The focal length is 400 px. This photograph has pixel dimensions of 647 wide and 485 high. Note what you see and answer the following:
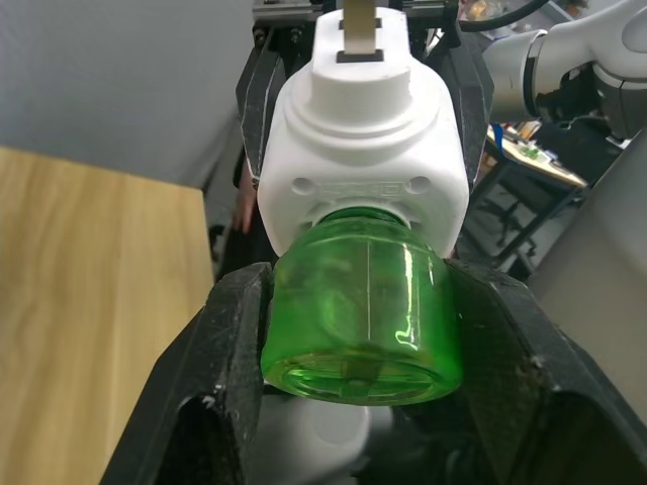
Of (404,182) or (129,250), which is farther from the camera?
(129,250)

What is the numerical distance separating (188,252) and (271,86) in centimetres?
38.9

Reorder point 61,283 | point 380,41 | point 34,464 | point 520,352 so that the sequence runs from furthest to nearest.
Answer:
point 61,283, point 34,464, point 380,41, point 520,352

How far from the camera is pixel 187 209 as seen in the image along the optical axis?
1.787 feet

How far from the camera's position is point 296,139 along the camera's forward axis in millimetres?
93

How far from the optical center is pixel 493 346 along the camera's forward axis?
0.227 feet

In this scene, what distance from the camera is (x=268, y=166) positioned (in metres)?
0.10

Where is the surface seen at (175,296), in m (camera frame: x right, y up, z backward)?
(-0.157, -0.058, -0.424)

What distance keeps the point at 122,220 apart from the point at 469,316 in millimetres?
484

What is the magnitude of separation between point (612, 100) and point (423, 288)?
26.0 centimetres

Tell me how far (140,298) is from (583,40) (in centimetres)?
42.9

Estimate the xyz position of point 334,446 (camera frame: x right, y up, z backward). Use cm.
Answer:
(1.2, -20.2, -39.1)

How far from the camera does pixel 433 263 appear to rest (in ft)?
0.28

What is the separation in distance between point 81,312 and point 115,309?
2.9cm

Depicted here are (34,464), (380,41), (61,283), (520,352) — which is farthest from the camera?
(61,283)

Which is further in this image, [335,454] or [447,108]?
[335,454]

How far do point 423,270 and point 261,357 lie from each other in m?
0.04

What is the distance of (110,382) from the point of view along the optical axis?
32.9 centimetres

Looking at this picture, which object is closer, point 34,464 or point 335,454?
point 34,464

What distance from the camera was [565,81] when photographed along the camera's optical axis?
0.27 meters

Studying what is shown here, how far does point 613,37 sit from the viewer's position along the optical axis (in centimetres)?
23.9

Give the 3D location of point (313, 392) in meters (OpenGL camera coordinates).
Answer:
(-0.002, -0.034, -0.090)

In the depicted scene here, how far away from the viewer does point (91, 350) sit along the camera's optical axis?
1.125 ft
